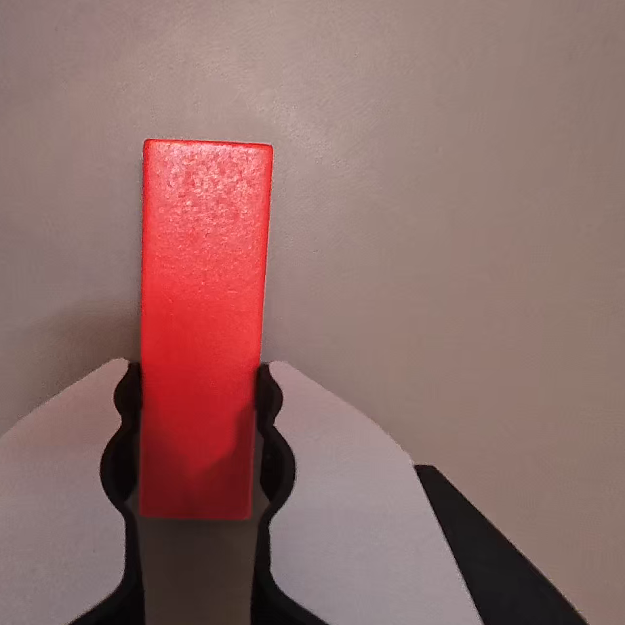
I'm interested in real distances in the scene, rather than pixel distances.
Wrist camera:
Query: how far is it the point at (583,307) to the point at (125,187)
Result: Around 12.4 cm
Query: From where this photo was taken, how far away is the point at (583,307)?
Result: Around 16.6 cm
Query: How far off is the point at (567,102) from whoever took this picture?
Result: Around 15.9 cm
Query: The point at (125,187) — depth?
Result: Around 13.5 cm
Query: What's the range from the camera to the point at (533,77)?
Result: Around 15.6 cm
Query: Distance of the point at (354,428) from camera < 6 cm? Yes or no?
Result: No
